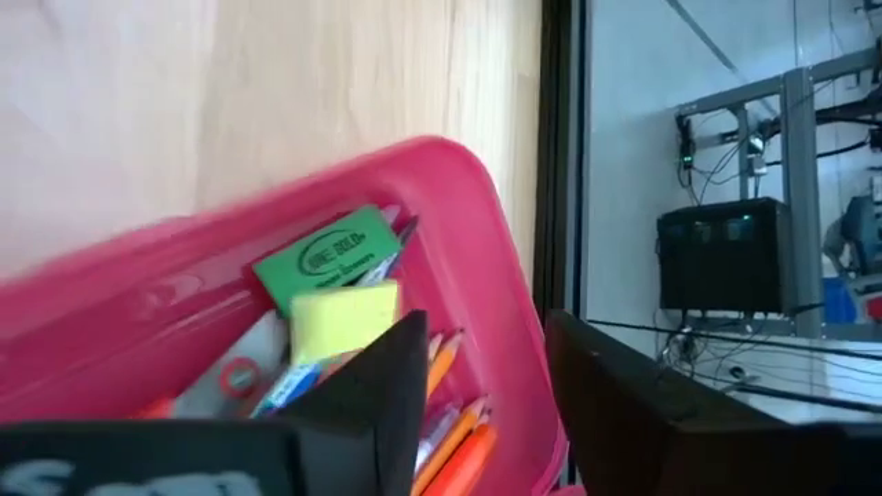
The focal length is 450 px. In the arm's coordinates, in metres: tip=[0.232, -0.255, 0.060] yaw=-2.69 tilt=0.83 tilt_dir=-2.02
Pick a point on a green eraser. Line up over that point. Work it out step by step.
Green eraser: at (328, 256)
Going straight down, the gripper lands at: (382, 319)
Gap right in the picture ≈ -0.016 m
Gap up in the picture ≈ 0.020 m
Picture right, in the arm's axes = (cos(yaw), sin(yaw)) = (cos(-2.69), sin(-2.69)) = (-0.900, -0.436)
Picture up, in the arm's axes = (-sin(yaw), cos(yaw)) = (0.436, -0.900)
Move = gap right · picture right + gap up · picture up = -0.016 · (-0.900, -0.436) + 0.020 · (0.436, -0.900) = (0.023, -0.011) m
New position = tip + move = (0.232, -0.255) + (0.023, -0.011) = (0.255, -0.266) m
Length of the move = √(0.023² + (-0.011)²) = 0.025 m
Lined up to begin with (within 0.02 m)? 0.025 ≥ 0.02, so no
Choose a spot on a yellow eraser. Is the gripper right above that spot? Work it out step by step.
Yellow eraser: at (341, 317)
Going straight down, the gripper lands at: (382, 319)
Gap right in the picture ≈ -0.014 m
Gap up in the picture ≈ 0.001 m
Picture right, in the arm's axes = (cos(yaw), sin(yaw)) = (cos(-2.69), sin(-2.69)) = (-0.900, -0.436)
Picture up, in the arm's axes = (-sin(yaw), cos(yaw)) = (0.436, -0.900)
Move = gap right · picture right + gap up · picture up = -0.014 · (-0.900, -0.436) + 0.001 · (0.436, -0.900) = (0.013, 0.005) m
New position = tip + move = (0.232, -0.255) + (0.013, 0.005) = (0.245, -0.250) m
Length of the move = √(0.013² + 0.005²) = 0.014 m
Lined up (within 0.02 m)? 0.014 < 0.02, so yes
